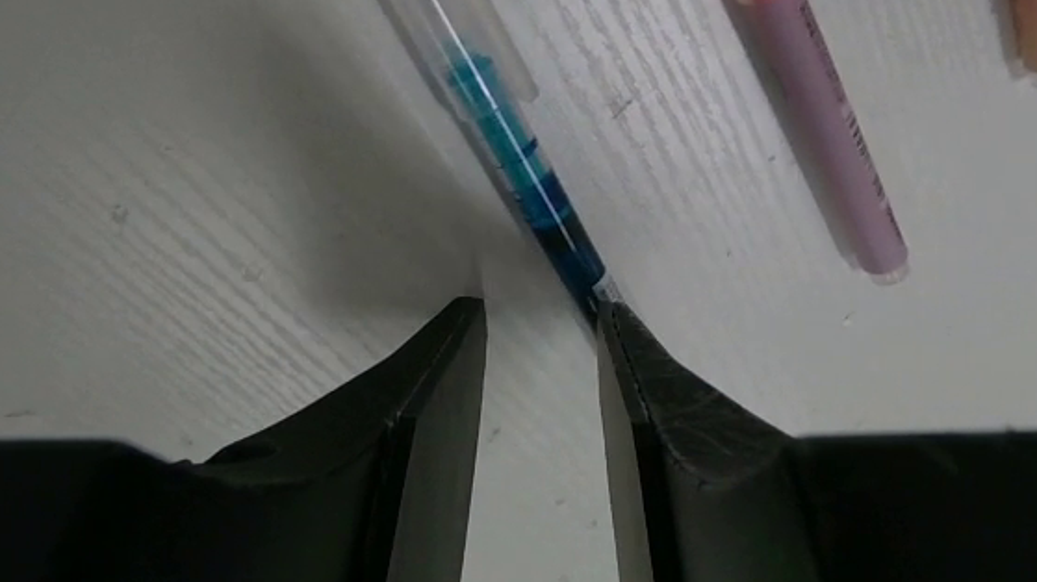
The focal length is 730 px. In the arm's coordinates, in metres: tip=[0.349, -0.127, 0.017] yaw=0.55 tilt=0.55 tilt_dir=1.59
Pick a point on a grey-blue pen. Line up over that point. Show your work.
Grey-blue pen: pixel (468, 56)
Spot straight below the gripper: (530, 300)
Gap right in the picture ~ -0.010 m
Gap up in the picture ~ 0.052 m
Picture right, in the arm's axes = (cos(yaw), sin(yaw)) = (cos(0.55), sin(0.55)) = (0.853, 0.523)
Picture up, in the arm's axes = (-sin(yaw), cos(yaw)) = (-0.523, 0.853)
Move = gap right * picture right + gap up * picture up = -0.010 * (0.853, 0.523) + 0.052 * (-0.523, 0.853) = (-0.036, 0.039) m
Goal = tip + move = (0.349, -0.127) + (-0.036, 0.039) = (0.313, -0.088) m
Length of the move = sqrt((-0.036)**2 + 0.039**2) = 0.053 m
Already lined up (within 0.02 m)? 0.053 >= 0.02, so no
